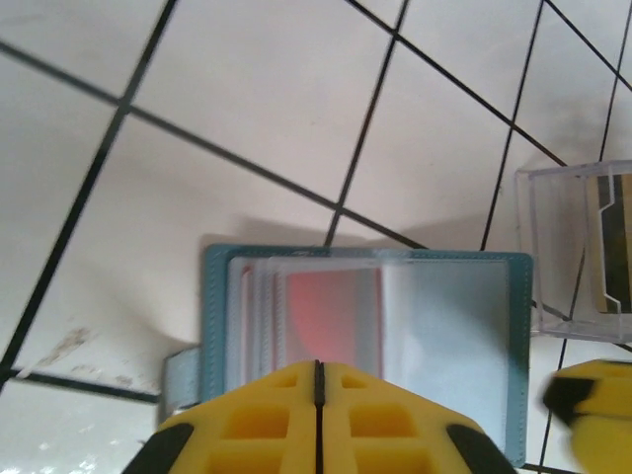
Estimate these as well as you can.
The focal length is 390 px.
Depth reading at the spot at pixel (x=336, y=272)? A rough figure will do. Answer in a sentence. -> In camera coordinates, the spot at pixel (x=336, y=272) has a depth of 176 millimetres.
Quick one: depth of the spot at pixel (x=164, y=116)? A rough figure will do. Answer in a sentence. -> From the lens, the spot at pixel (x=164, y=116) is about 151 millimetres away.
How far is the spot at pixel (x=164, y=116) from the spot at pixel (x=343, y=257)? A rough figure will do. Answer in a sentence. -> The distance separating the spot at pixel (x=164, y=116) and the spot at pixel (x=343, y=257) is roughly 96 millimetres.
